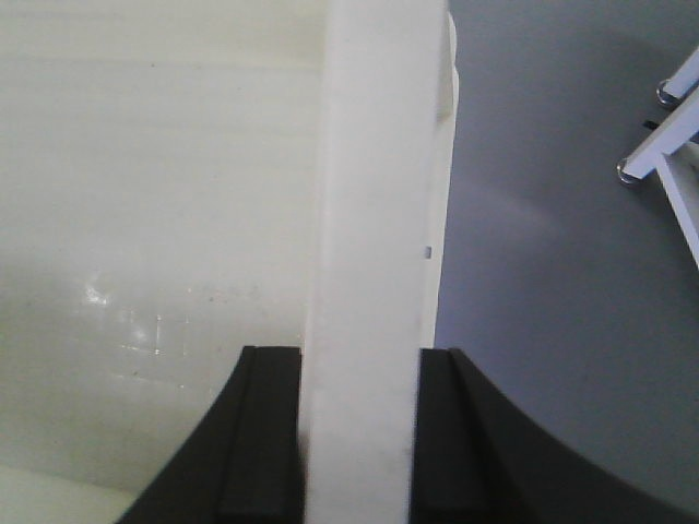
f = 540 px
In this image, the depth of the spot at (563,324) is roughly 118.8 cm.
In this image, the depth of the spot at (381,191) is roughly 8.2 cm.
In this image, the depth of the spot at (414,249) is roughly 8.1 cm.
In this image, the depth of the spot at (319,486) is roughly 8.0 cm.
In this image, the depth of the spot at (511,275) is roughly 121.3 cm.
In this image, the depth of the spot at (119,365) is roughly 30.2 cm.
